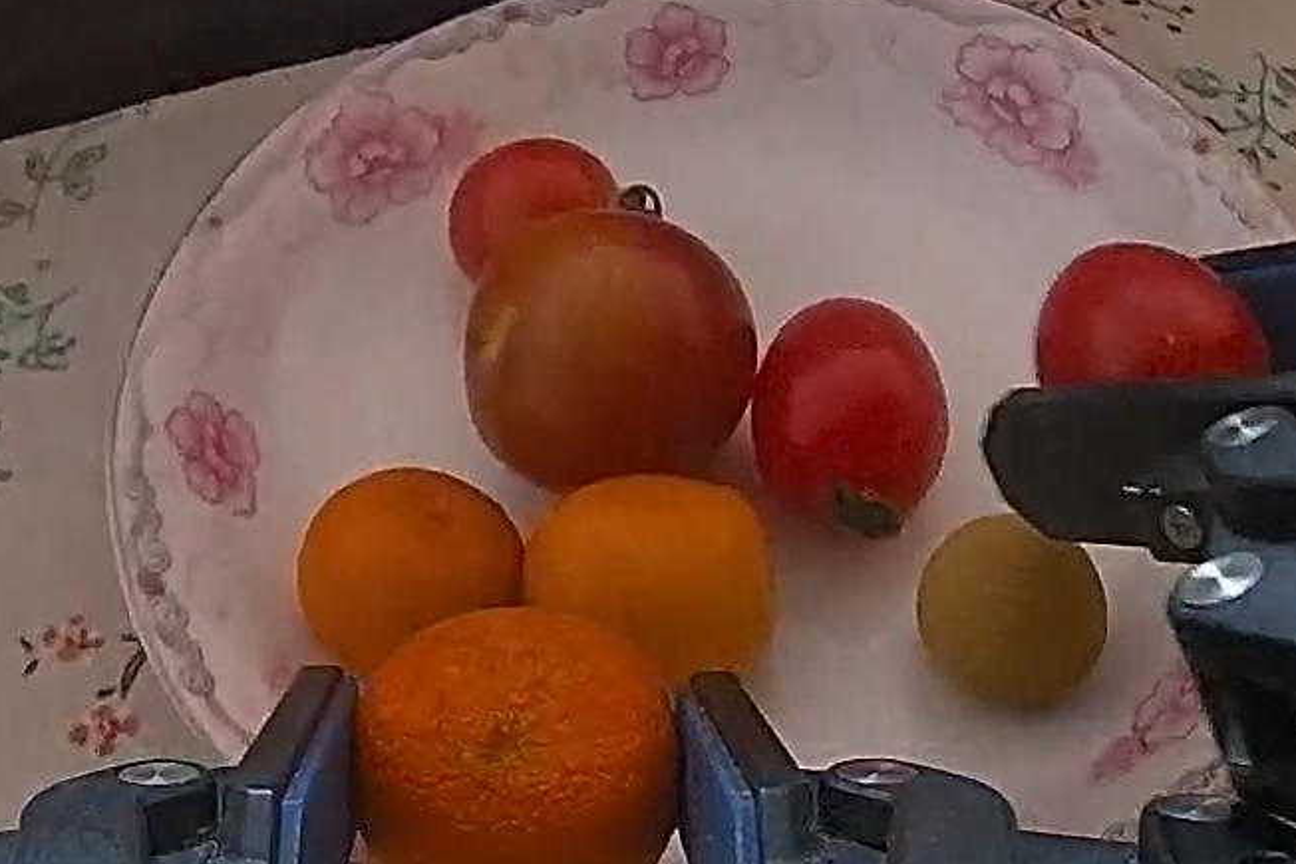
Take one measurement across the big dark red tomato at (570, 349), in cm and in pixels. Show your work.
Real span ≈ 4.2 cm
Endpoints: (464, 363), (754, 326)
Span in pixels = √((754 − 464)² + (363 − 326)²) = 292 px
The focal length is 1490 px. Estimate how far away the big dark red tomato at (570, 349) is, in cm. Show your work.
Distance from the camera = focal length × real span ÷ span in pixels = 1490 × 4.2 ÷ 292 = 21.4 cm
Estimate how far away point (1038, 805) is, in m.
0.18
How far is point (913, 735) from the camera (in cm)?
19.6
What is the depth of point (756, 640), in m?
0.19
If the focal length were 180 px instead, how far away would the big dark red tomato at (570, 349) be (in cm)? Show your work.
Distance from the camera = focal length × real span ÷ span in pixels = 180 × 4.2 ÷ 292 = 2.6 cm
